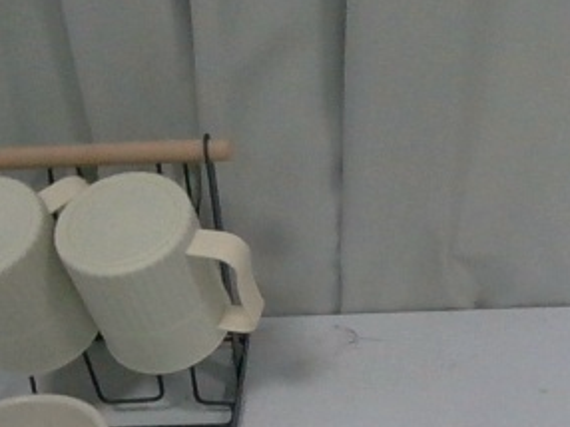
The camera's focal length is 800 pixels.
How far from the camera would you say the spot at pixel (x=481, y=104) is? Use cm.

52.9

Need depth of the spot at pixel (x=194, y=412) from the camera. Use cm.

52.5

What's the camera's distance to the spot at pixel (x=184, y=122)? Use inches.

21.2

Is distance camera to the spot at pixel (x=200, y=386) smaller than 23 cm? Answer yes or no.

no

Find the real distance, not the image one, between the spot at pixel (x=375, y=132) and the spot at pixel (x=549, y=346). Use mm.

207

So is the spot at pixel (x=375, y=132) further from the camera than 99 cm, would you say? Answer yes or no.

no

